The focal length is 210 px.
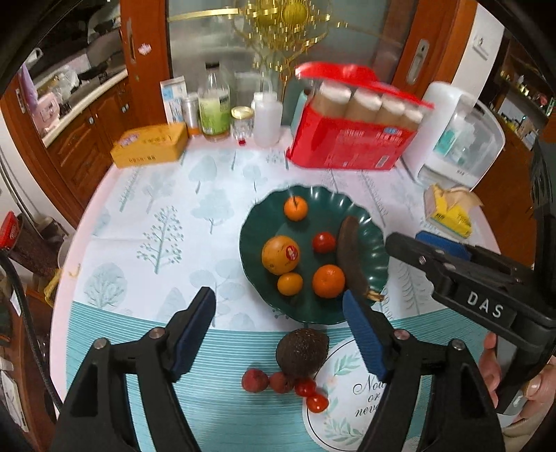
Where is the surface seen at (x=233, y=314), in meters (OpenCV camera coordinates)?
(-0.059, 0.107, 0.274)

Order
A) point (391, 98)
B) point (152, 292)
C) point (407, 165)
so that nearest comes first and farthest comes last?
1. point (152, 292)
2. point (391, 98)
3. point (407, 165)

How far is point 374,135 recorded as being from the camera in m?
0.360

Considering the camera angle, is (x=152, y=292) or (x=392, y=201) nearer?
(x=152, y=292)

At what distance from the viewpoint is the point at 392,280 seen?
325 mm

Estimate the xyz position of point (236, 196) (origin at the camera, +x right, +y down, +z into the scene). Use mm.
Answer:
(-73, -72, 382)

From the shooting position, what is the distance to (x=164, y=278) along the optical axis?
286 millimetres

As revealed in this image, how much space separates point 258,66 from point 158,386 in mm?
611

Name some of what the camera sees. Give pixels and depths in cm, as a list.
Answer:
- red tomato [324,242]: 31.2 cm
- sticker [292,253]: 27.4 cm
- blackened banana [351,257]: 29.9 cm
- dark green scalloped plate [368,239]: 34.3 cm
- avocado [301,351]: 20.8 cm

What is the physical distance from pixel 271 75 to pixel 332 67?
245 millimetres

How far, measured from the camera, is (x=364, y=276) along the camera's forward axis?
0.283 metres

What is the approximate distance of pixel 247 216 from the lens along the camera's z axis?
33.1 cm

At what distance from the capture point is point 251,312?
0.279m

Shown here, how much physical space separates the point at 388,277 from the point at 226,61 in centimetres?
60.3

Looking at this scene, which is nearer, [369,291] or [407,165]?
[369,291]

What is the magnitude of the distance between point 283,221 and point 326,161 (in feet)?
0.571

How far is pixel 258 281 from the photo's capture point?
0.282 m

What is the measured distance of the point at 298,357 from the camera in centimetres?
20.6
